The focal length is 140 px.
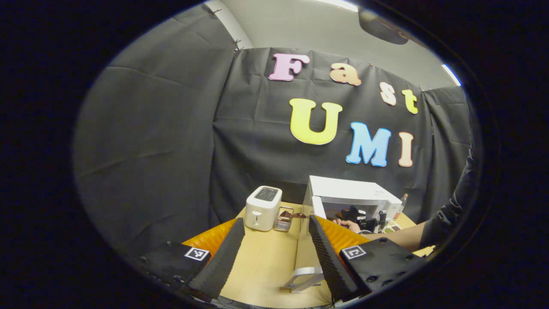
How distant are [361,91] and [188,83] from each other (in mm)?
1155

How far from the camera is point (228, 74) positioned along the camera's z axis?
0.802 m

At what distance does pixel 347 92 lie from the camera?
31.41 inches

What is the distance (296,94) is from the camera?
0.856 metres

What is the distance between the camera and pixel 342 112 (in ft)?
2.734

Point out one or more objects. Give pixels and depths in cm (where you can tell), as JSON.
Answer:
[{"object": "door handle", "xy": [302, 278]}, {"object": "small metal rack", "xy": [284, 223], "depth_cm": 58.0}, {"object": "bottle", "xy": [403, 204]}, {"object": "white toaster", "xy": [262, 208], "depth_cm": 53.7}, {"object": "white microwave", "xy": [347, 195], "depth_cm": 48.3}]

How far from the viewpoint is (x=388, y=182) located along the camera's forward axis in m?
0.788

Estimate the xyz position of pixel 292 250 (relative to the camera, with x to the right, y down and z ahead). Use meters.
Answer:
(0.074, 0.438, 0.446)

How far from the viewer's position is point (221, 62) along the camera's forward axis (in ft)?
2.265

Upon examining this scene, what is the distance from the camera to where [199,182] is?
0.746 m

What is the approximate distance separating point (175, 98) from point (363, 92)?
4.000 feet

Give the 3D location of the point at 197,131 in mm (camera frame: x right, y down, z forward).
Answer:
(-441, -168, 681)

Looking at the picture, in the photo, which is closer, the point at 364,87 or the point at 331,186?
the point at 331,186

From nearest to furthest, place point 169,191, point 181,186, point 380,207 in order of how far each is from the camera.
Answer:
point 380,207
point 169,191
point 181,186

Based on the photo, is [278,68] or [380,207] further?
[278,68]

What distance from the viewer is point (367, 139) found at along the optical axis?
32.15 inches

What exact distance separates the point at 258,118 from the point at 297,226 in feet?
2.533

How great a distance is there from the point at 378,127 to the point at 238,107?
1036mm
